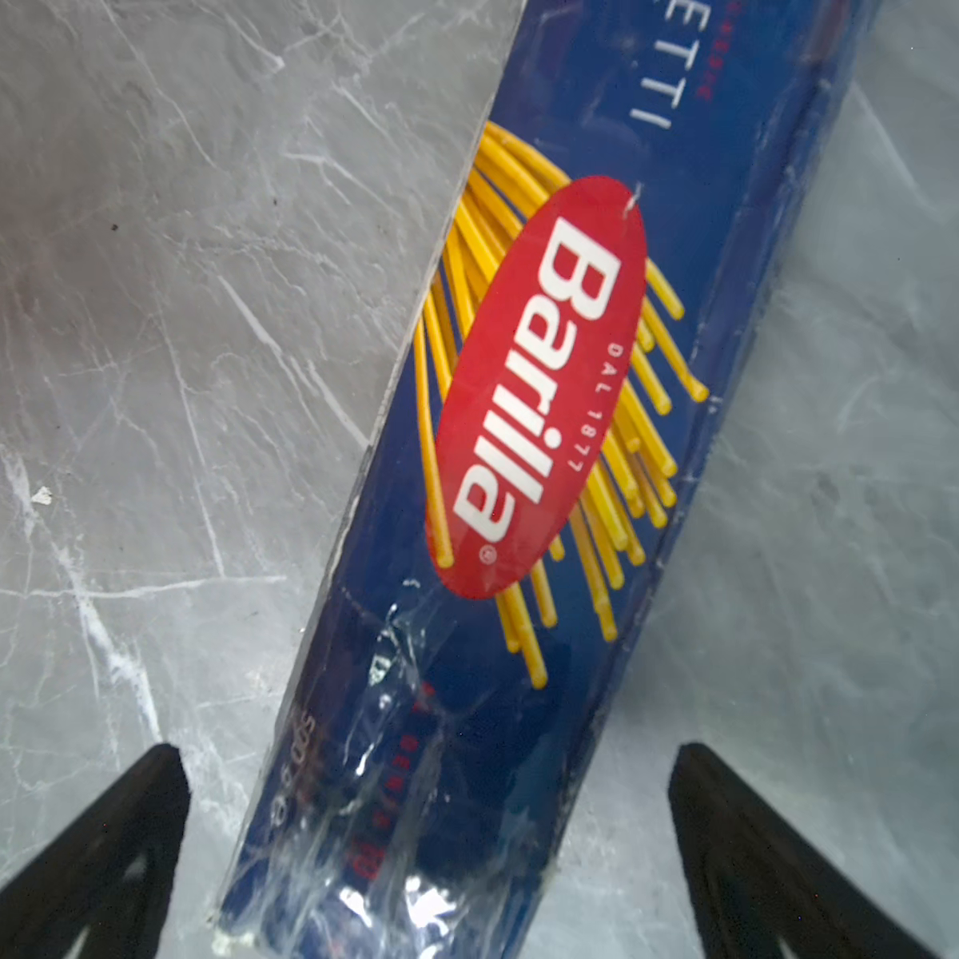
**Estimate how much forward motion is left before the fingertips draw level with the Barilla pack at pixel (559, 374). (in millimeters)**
42 millimeters

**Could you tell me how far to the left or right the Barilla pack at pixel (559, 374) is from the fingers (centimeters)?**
right by 2.6 centimeters

